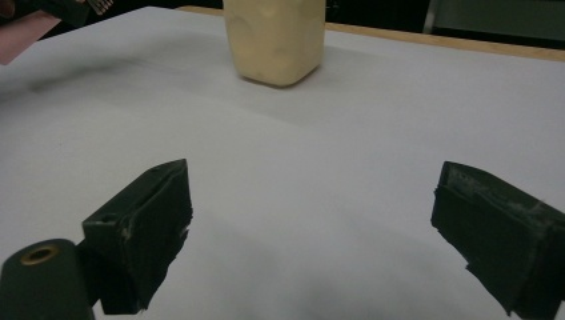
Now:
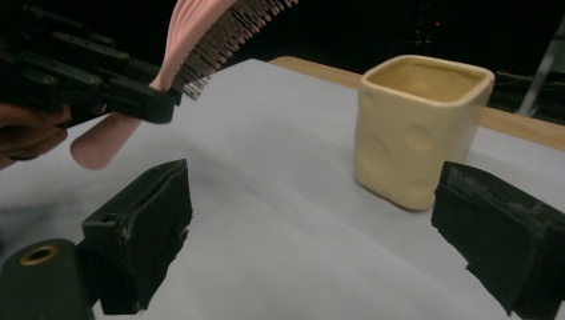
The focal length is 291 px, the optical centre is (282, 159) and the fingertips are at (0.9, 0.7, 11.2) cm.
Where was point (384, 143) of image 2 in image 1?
[245, 20]
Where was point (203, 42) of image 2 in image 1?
out of view
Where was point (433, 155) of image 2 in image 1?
[280, 16]
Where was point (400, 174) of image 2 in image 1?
[263, 48]
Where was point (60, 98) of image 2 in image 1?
out of view
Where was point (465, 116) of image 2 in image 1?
out of view
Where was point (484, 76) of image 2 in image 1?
out of view
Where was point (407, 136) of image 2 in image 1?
[259, 6]
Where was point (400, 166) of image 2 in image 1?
[261, 39]
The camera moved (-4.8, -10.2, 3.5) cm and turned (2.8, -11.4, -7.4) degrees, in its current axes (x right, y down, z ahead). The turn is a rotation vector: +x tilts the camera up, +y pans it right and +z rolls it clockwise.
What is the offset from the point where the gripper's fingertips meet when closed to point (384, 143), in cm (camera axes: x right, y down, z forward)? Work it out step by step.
Match in image 1: (245, 20)
Lens distortion: small
Without the rotation = (245, 20) rotated by (-2.8, 11.4, 7.4) degrees = (320, 37)
Parallax in y = 37 - 143 = -106 px
Pixels from centre = 37 - 159 = -122 px
Depth = (focal length · move down - pixels from centre · move ahead) / parallax = (291 · (-10.2) - (-122) · 3.5) / (-106) = (-2968.2 - (-427)) / (-106) = -2541.2 / (-106) = 24.0 cm
Right of the camera = (x - centre x) · depth / focal length = (384 - 282) · 24.0 / 291 = 8.4 cm
Down from the camera = (y - centre y) · depth / focal length = (143 - 159) · 24.0 / 291 = -1.3 cm
From the fingertips = (right, down, depth) - fingertips = (8.4, -1.3, 24.0) - (0.9, 0.7, 11.2) = (7.5, -2.0, 12.8) cm
If I closed now, would that point be between the fingertips? no
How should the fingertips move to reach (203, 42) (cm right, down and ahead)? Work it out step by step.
Match in image 1: out of view, so can't triangulate
Depth by eye ≈ 18.1 cm
Right of the camera = (x - centre x) · depth / focal length = (203 - 282) · 18.1 / 291 = -4.9 cm
Down from the camera = (y - centre y) · depth / focal length = (42 - 159) · 18.1 / 291 = -7.3 cm
From the fingertips = (right, down, depth) - fingertips = (-4.9, -7.3, 18.1) - (0.9, 0.7, 11.2) = (-5.8, -8.0, 6.9) cm
If I closed now, would that point be between the fingertips? no
